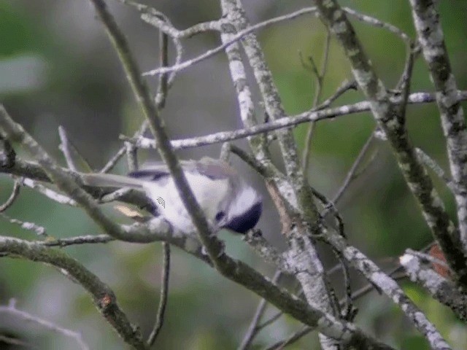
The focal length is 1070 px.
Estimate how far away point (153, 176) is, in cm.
68.9
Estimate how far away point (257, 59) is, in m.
0.768
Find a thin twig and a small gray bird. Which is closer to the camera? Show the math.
Thin twig: at (230, 42), depth ≈ 57.6 cm
Small gray bird: at (205, 187), depth ≈ 71.4 cm
Depths: 57.6 < 71.4
Answer: thin twig
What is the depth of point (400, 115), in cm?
54.0
